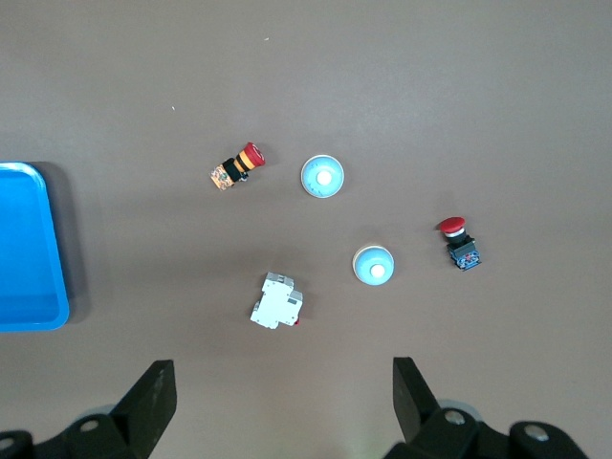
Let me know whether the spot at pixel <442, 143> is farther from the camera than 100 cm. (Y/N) N
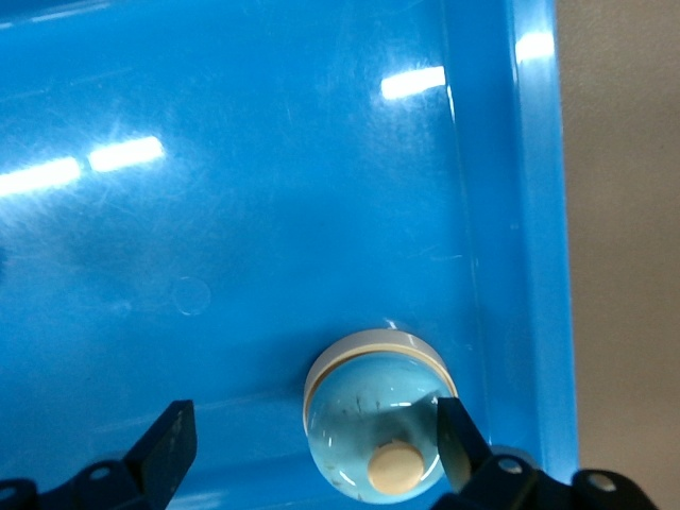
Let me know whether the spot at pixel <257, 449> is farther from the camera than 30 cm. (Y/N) N
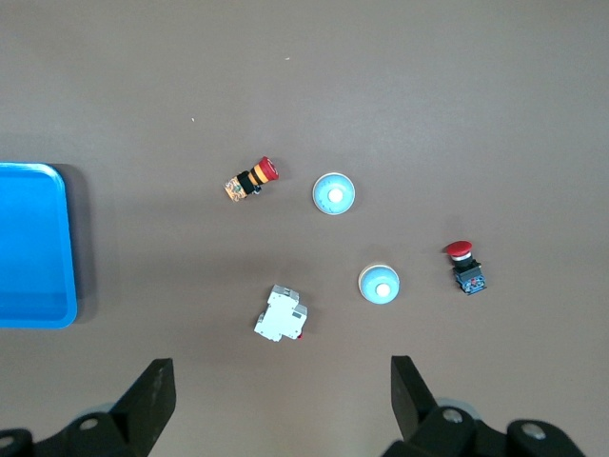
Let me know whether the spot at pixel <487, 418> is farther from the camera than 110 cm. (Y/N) N
